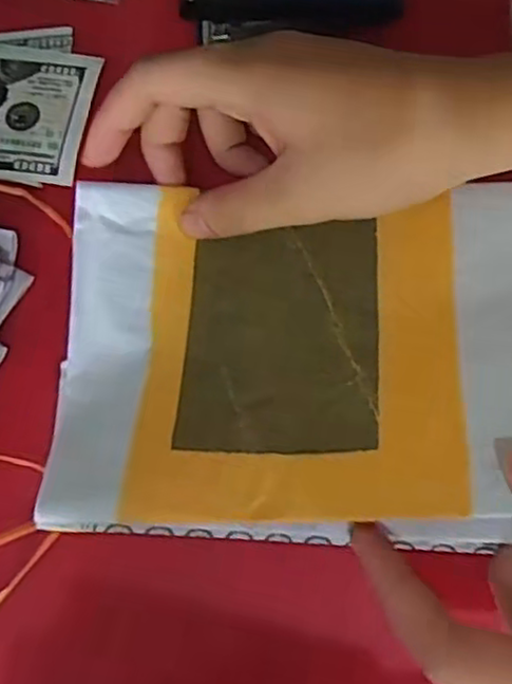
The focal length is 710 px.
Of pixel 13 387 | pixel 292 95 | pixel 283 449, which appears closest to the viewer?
pixel 292 95

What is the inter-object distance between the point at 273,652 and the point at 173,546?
48 millimetres

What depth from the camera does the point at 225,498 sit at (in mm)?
253

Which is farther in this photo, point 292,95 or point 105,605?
point 105,605

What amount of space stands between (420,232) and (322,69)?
7.5cm

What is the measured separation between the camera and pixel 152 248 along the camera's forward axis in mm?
281

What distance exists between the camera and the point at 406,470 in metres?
0.244

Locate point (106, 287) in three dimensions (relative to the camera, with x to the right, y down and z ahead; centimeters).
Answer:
(-5.6, -2.2, 27.9)

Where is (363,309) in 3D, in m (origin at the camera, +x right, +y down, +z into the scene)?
(0.040, -0.013, 0.264)

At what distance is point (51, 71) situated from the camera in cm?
31.0

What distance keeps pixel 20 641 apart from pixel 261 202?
17.0cm

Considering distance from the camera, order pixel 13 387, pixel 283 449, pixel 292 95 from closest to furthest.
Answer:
pixel 292 95 < pixel 283 449 < pixel 13 387

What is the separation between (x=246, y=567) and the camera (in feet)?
0.874

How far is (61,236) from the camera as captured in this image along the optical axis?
0.998 ft

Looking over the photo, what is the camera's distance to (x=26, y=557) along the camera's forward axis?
0.279m

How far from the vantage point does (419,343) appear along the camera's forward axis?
257mm

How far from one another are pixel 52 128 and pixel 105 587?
0.180m

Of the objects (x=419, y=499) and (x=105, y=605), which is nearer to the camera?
(x=419, y=499)

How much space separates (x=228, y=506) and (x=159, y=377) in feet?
0.174

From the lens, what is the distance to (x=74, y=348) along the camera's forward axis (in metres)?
0.278

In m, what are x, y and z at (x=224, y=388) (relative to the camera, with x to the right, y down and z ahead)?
(-0.011, 0.015, 0.268)

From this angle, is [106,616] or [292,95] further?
[106,616]

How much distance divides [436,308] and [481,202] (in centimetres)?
4.5
